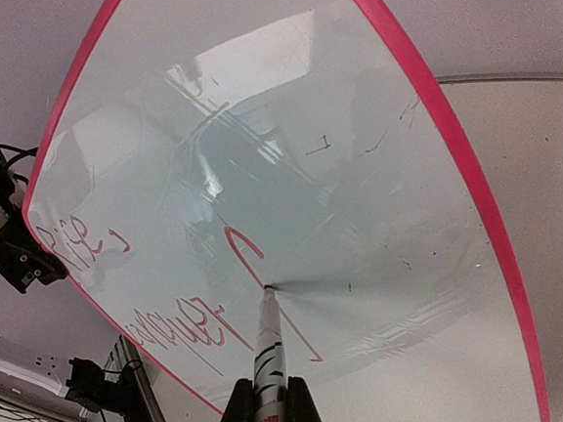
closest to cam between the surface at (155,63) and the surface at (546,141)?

the surface at (155,63)

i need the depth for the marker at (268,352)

about 10.0 cm

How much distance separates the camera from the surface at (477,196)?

about 8.7 cm

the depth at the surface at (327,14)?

about 7.4 cm

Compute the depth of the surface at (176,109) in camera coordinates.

about 10.8 cm

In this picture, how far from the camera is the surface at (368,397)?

about 17.0 cm

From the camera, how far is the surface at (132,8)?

about 8.8 cm

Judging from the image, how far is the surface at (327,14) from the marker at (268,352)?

about 9.9 cm

